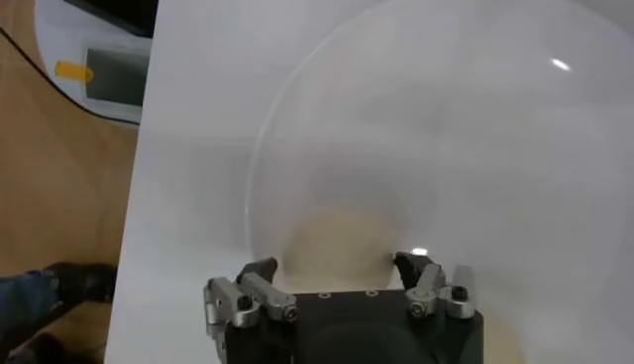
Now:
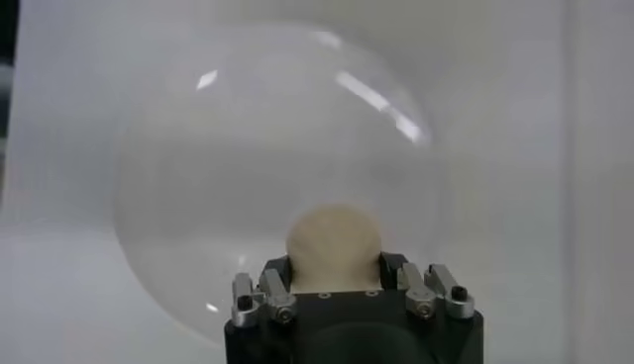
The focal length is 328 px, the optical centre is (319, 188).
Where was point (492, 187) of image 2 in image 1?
out of view
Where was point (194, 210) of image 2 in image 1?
[344, 225]
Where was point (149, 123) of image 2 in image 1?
[300, 107]
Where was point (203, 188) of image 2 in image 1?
[358, 198]
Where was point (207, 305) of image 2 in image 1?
hidden
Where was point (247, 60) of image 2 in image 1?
[438, 27]
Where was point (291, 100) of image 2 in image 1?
[491, 87]
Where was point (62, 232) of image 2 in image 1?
[188, 233]
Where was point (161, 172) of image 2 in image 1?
[309, 172]
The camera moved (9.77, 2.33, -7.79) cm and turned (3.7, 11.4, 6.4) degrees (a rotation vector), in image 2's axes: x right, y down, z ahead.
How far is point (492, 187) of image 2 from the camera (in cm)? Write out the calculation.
Match in image 1: out of view, so can't triangulate
Estimated depth ≈ 37.8 cm
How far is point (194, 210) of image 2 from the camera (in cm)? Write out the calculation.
Match in image 1: (344, 225)
Lens distortion: small
Corrected for the turn = (344, 225) rotated by (-3.7, -11.4, -6.4) degrees = (284, 247)
Parallax in x = 284 − 194 = 90 px
Pixels from centre = 284 − 319 = -35 px
Depth = (focal length × move right − pixels from centre × move ahead) / parallax = (328 × 9.77 − (-35) × (-7.79)) / 90 = (3204.56 − 272.65) / 90 = 2931.91 / 90 = 32.6 cm
